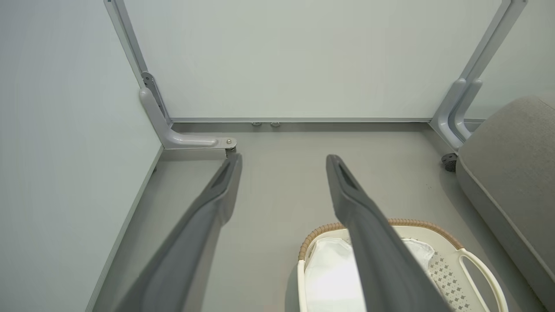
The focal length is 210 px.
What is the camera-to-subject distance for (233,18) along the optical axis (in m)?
0.51

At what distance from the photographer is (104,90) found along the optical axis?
378 millimetres

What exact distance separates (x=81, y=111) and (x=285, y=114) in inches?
20.47

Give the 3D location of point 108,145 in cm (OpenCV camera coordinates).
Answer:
(-31.9, -0.5, 38.8)

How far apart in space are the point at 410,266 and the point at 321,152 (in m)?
0.68

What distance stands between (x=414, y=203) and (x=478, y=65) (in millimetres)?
481

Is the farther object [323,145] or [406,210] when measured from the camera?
[323,145]

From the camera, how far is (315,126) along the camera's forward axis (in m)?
0.82

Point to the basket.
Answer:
(473,268)

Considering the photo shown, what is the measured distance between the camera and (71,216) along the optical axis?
30.6 cm

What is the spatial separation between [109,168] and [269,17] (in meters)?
0.48

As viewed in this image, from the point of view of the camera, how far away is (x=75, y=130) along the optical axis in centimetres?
31.6

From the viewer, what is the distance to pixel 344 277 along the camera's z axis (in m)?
0.40

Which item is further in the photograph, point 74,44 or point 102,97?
point 102,97

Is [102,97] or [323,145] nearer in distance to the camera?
[102,97]

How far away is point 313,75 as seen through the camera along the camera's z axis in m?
0.62

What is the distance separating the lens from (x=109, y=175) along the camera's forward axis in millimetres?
392

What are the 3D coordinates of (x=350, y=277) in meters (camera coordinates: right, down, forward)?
(0.140, 0.251, 0.406)
